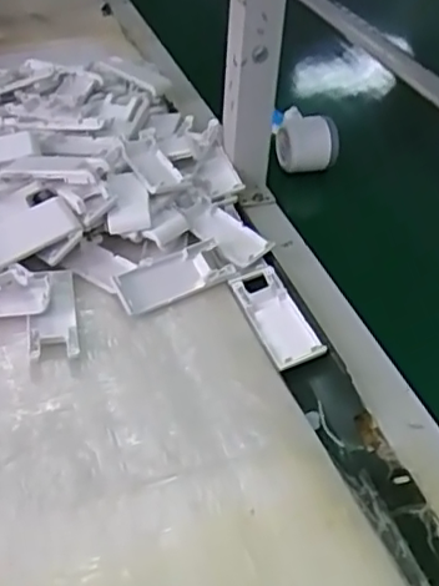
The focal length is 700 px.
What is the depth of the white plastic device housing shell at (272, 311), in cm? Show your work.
Endpoints: (250, 271), (304, 362)
Real size ≈ 8.5 cm
Apparent size = sqrt((304 - 250)^2 + (362 - 271)^2) = 106 px
Depth = focal length * real size / apparent size = 700 * 8.5 / 106 = 56.1 cm
